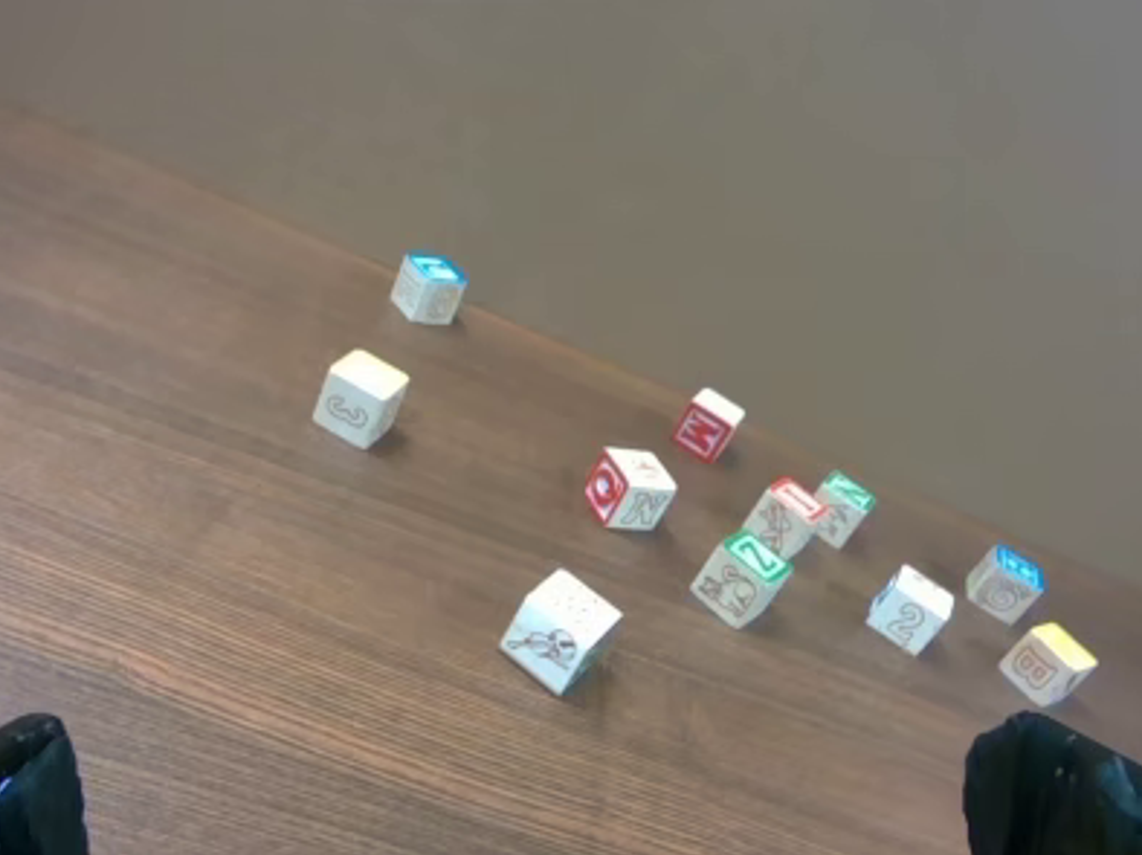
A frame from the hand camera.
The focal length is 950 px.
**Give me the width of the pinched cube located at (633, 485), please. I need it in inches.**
1.6 inches

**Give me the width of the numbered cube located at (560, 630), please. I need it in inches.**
1.3 inches

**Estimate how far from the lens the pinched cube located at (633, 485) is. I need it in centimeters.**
45.1 centimeters

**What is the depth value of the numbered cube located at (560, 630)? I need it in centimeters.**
34.4 centimeters

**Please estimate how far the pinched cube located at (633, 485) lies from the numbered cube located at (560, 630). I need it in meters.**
0.122 meters

